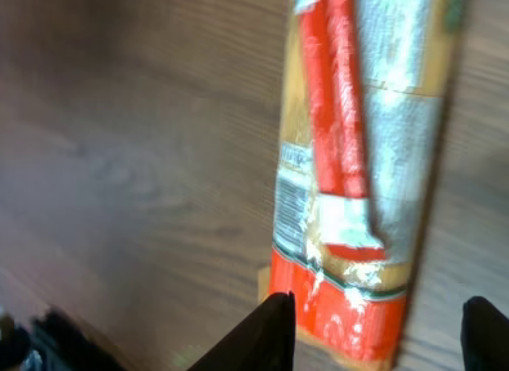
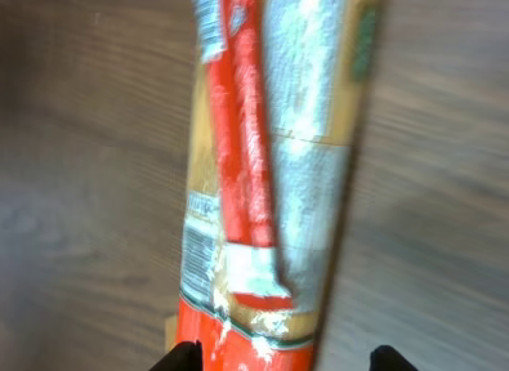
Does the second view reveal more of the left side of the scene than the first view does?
no
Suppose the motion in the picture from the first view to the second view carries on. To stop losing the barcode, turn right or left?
left
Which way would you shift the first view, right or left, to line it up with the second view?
left
